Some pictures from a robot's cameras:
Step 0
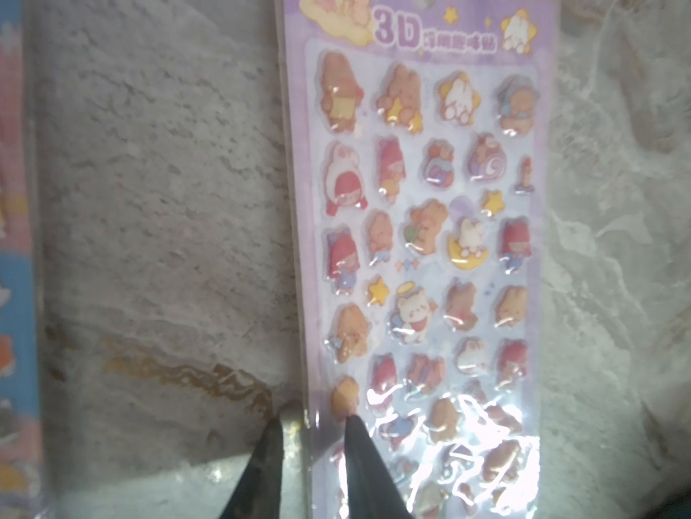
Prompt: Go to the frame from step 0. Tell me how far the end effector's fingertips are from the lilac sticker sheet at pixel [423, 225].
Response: 2.9 inches

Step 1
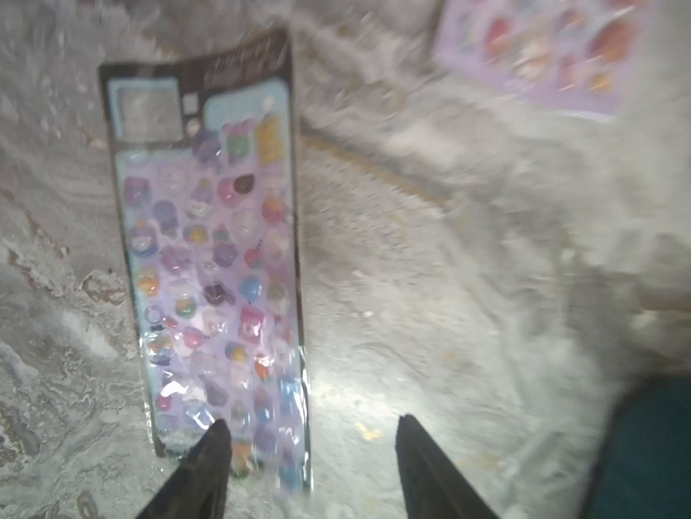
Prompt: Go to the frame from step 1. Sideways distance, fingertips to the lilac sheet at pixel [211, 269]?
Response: 2.0 inches to the left

